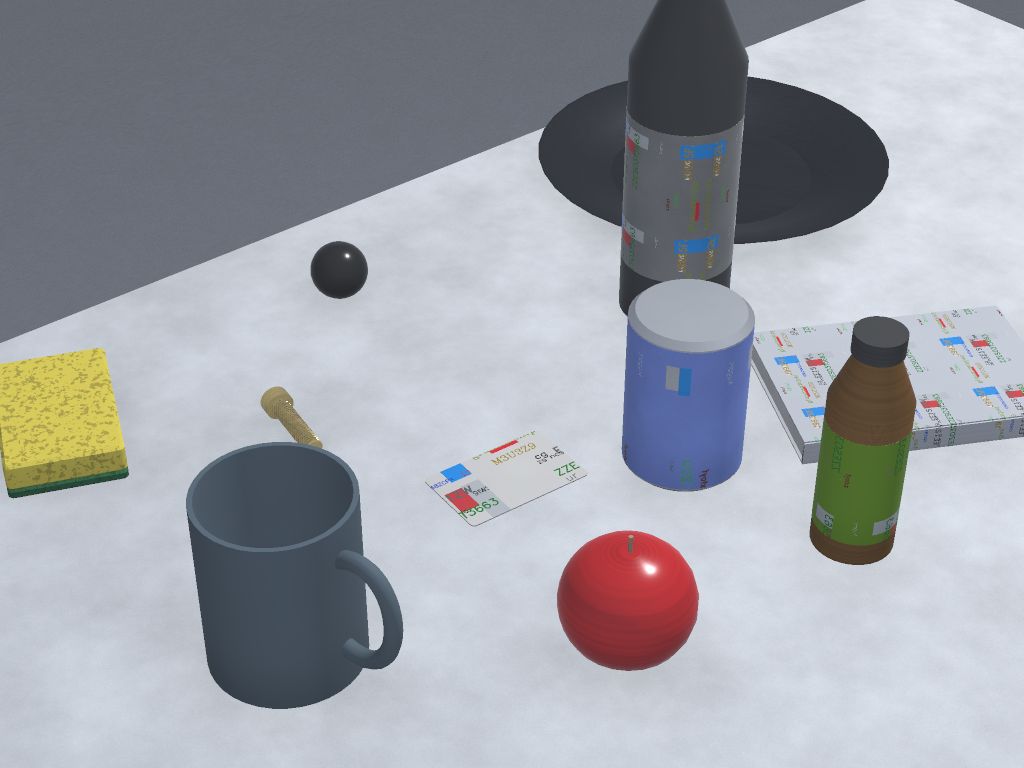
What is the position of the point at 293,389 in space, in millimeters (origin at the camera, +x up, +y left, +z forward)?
(-4, 142, 1187)

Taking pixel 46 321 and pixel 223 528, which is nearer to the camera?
pixel 223 528

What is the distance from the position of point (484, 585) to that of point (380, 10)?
2594mm

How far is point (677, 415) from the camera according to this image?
1.065 m

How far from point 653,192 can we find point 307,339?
0.253 metres

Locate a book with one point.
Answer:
(941, 365)

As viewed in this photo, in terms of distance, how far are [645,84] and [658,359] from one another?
0.198 m

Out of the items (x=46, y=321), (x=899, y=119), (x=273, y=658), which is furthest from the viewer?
(x=46, y=321)

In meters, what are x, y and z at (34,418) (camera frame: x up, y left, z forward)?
(-0.021, 0.293, 1.121)

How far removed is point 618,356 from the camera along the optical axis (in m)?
1.217

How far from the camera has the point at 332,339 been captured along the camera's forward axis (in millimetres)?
1233

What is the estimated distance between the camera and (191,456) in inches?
44.52

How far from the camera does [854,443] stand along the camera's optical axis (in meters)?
1.001

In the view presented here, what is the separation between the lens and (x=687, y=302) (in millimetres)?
1071

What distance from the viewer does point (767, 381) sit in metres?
1.184

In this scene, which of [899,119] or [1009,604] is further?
[899,119]

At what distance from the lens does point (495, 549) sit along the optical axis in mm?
1061

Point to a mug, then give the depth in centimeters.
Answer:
[292,594], 91.3 centimeters

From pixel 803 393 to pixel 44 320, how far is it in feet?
5.626
